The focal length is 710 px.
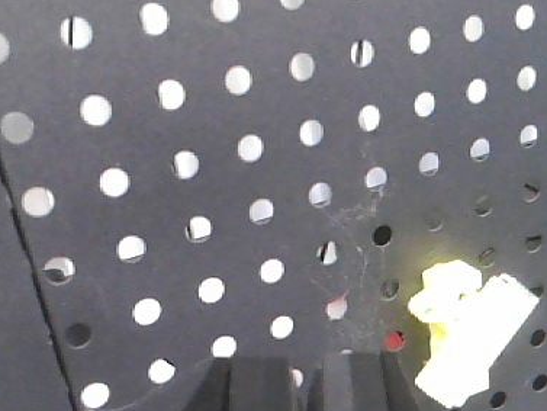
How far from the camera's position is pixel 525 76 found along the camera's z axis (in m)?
0.19

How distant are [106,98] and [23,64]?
0.058ft

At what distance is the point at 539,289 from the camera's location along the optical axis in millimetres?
213

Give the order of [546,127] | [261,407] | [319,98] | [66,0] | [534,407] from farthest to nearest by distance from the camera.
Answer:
[534,407] > [546,127] > [319,98] > [66,0] > [261,407]

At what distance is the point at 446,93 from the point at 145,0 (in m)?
0.08

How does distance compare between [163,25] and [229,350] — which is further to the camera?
[229,350]

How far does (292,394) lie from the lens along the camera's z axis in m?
0.10

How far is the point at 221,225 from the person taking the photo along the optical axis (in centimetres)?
17.4

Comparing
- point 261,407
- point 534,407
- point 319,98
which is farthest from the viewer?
point 534,407

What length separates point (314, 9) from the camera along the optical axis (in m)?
0.17

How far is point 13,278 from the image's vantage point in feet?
0.53

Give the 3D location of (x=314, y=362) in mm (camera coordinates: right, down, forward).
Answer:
(11, 42, 192)

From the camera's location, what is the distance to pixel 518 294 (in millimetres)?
188

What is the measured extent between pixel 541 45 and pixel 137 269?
0.393ft

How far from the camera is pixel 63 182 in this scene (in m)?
0.16

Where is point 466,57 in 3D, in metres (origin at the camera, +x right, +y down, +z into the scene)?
(0.050, -0.038, 0.184)

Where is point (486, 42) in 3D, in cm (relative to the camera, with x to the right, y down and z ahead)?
(5.5, -4.2, 18.4)

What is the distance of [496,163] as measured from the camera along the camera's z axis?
195 millimetres

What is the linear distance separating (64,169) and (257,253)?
1.97 inches

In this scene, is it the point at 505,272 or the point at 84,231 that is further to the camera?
the point at 505,272

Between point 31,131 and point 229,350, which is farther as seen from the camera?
point 229,350

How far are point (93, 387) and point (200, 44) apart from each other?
0.08 metres

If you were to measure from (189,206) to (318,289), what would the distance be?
0.04 metres
